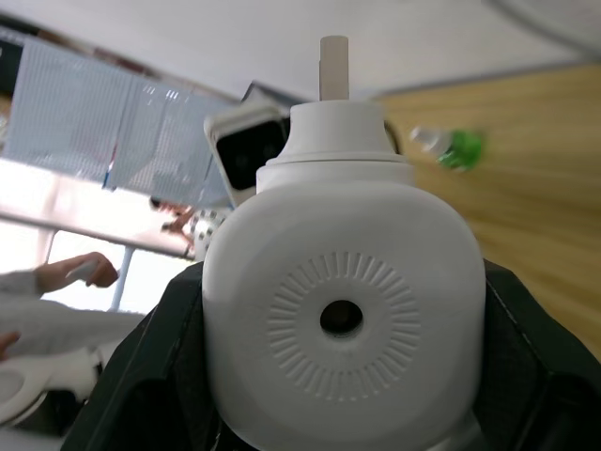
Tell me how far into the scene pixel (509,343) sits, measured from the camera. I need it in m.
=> About 0.066 m.
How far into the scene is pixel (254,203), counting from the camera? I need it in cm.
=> About 7.4 cm.
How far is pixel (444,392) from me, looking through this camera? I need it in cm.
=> About 7.3 cm.
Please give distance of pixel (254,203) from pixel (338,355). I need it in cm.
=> About 3.5 cm.
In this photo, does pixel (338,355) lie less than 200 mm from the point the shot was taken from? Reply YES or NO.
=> YES.
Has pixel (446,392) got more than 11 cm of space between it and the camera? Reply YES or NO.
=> NO.
